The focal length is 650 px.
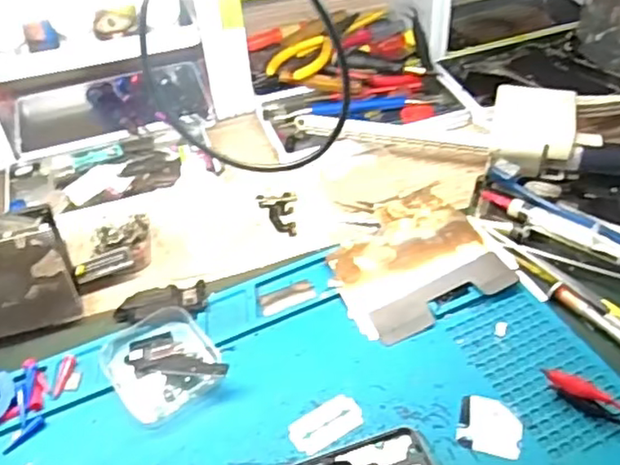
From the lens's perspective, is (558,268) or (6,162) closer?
(558,268)

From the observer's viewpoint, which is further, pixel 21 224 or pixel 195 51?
pixel 195 51

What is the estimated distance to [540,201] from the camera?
0.489 m

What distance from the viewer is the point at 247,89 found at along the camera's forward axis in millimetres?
605

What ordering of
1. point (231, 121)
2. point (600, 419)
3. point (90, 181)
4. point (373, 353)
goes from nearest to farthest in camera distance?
1. point (600, 419)
2. point (373, 353)
3. point (90, 181)
4. point (231, 121)

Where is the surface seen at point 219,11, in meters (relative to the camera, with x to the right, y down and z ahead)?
(-0.076, -0.187, 0.546)

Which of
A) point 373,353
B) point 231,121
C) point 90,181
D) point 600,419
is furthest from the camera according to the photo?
point 231,121

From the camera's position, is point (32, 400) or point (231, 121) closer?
point (32, 400)

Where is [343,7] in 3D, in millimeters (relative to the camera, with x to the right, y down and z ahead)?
(35, -239, 689)

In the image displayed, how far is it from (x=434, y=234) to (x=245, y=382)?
174 mm

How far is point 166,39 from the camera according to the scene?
548 millimetres

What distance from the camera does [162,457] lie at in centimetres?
37.3

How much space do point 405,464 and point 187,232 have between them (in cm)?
25.1

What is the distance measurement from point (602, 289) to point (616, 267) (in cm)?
2.2

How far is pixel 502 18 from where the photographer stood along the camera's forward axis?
736mm

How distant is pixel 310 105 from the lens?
0.613m

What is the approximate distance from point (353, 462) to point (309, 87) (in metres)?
0.371

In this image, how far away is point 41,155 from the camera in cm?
58.6

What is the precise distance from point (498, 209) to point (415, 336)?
14.2 cm

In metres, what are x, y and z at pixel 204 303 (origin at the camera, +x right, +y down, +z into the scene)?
(-0.073, 0.050, 0.448)

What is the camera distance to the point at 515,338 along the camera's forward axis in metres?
0.422

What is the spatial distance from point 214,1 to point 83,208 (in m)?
0.203

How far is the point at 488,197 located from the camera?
516 mm
